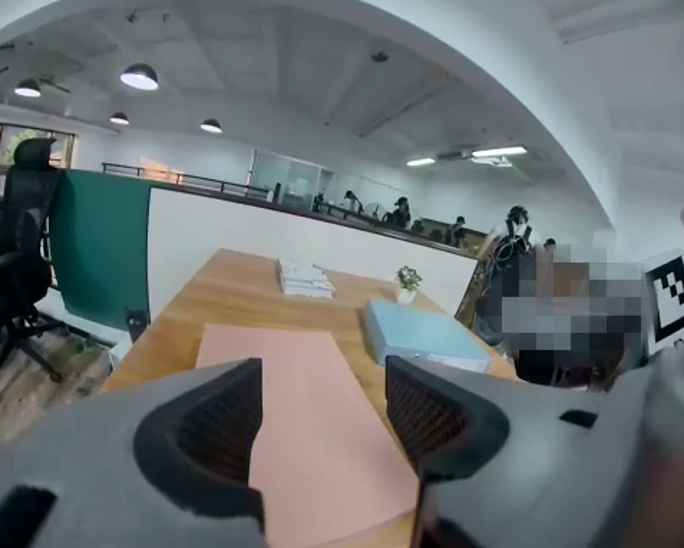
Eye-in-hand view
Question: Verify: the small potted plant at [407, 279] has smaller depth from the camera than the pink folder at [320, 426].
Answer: No

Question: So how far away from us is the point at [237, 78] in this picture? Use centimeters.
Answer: Approximately 337.4 cm

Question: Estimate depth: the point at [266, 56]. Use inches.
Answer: Approximately 103.9 in

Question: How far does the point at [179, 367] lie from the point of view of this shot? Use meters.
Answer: Approximately 0.284 m

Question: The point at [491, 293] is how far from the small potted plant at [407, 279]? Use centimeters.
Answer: Approximately 116.8 cm

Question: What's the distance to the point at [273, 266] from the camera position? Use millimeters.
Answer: Approximately 833 mm

